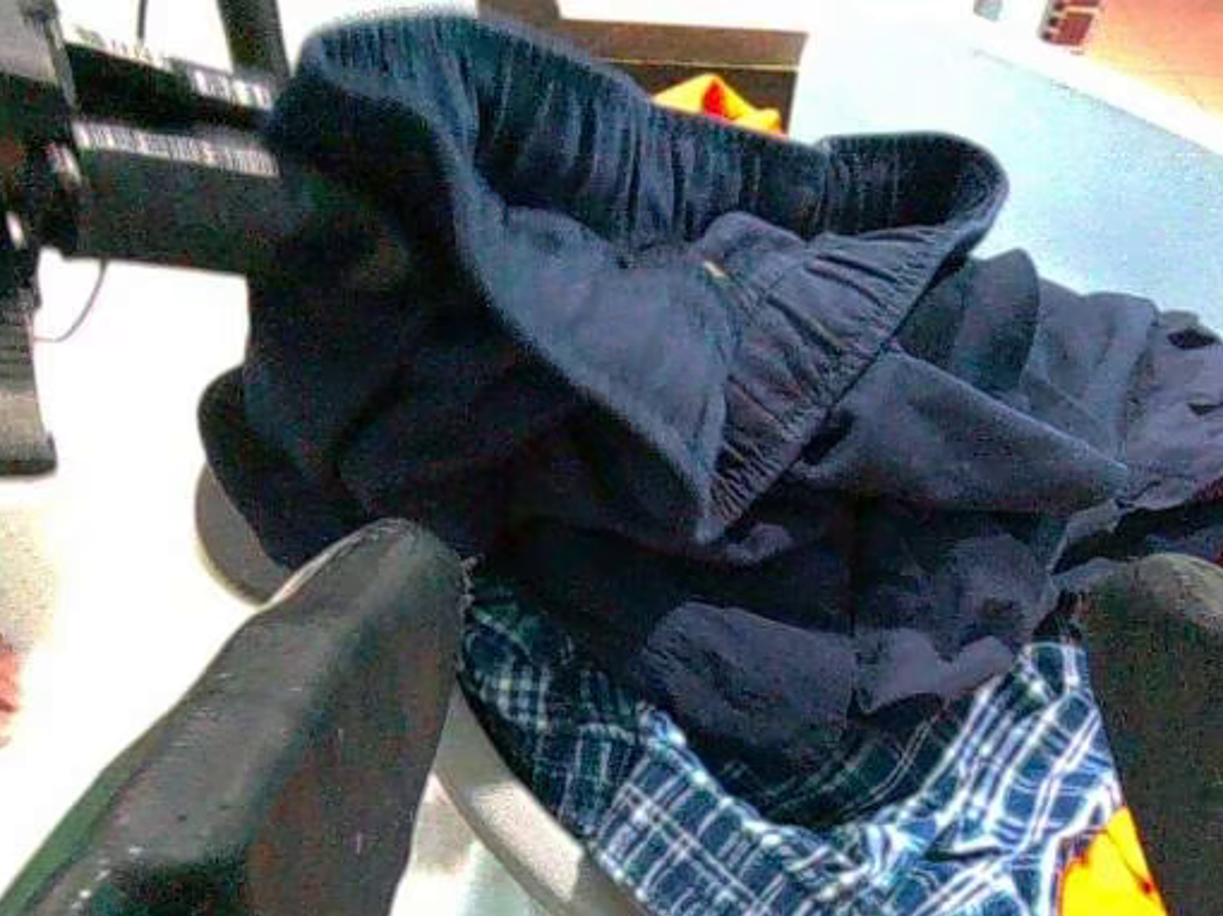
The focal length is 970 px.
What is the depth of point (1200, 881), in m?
0.082
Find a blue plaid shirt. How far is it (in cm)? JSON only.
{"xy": [893, 864], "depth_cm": 23.3}
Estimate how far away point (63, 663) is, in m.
0.889
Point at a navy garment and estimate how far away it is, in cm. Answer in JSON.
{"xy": [691, 370], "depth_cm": 26.2}
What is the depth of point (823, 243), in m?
0.308
